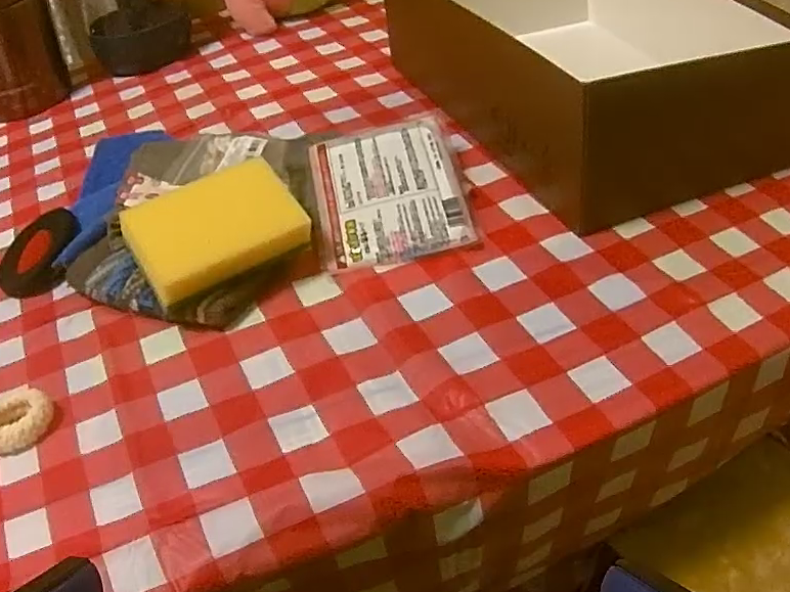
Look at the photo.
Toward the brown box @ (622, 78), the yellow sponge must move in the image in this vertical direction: up.
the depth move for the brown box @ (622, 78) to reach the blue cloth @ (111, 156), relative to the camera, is farther
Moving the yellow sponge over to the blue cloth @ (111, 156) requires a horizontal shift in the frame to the left.
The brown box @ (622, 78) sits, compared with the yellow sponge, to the right in the photo.
